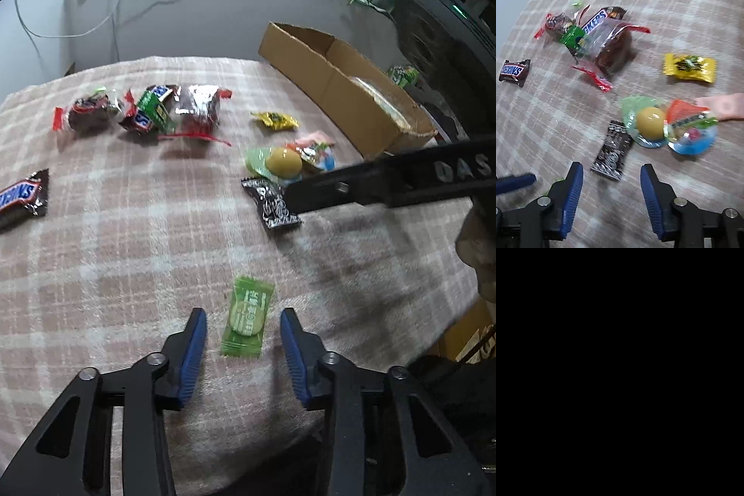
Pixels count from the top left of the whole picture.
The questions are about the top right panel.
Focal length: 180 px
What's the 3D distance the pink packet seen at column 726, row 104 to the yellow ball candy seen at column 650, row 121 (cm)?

6.7 cm

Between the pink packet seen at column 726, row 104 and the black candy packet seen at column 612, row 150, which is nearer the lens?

the pink packet

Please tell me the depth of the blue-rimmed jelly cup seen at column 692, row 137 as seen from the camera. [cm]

12.1 cm

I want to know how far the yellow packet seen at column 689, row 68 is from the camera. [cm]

13.8 cm

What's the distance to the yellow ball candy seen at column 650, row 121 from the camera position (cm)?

13.7 cm

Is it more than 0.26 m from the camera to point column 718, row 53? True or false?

false

